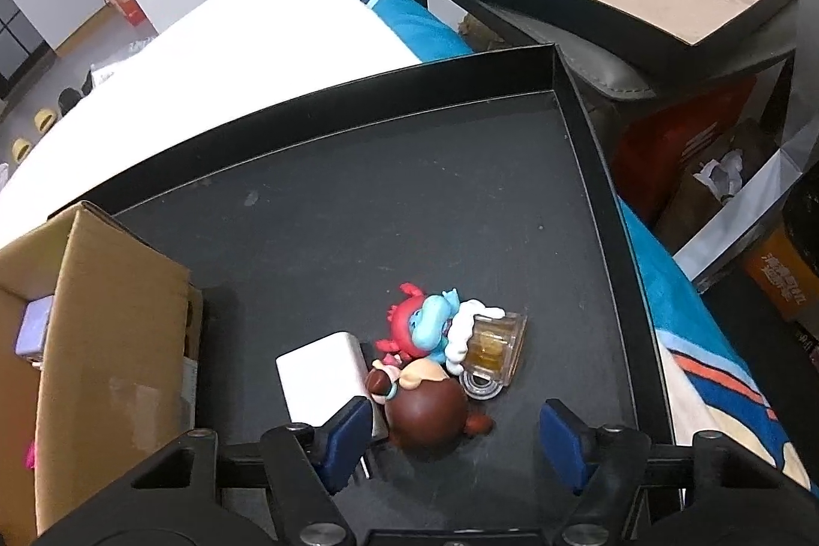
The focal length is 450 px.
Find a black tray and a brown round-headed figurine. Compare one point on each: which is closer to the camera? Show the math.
Black tray: at (464, 174), depth: about 22.4 cm
Brown round-headed figurine: at (428, 407), depth: about 15.5 cm
Compare the depths: 15.5 < 22.4
Answer: brown round-headed figurine
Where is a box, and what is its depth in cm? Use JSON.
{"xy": [101, 402], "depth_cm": 13.3}
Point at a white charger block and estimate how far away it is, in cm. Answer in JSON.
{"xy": [321, 375], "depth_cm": 17.9}
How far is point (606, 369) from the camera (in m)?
0.182
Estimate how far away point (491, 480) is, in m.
0.174
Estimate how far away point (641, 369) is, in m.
0.165
